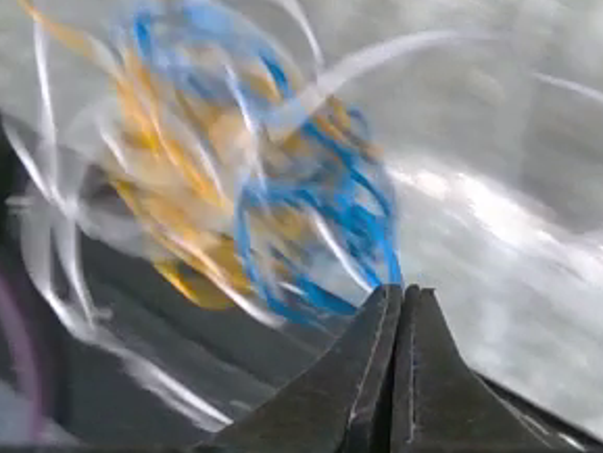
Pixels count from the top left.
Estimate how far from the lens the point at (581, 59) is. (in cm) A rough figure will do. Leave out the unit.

23

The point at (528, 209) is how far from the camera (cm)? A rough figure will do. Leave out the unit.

24

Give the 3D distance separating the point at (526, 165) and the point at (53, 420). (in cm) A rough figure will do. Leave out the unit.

26

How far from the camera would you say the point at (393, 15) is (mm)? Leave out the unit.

272

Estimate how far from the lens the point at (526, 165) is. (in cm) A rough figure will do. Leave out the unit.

24

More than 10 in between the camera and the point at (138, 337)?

Yes.

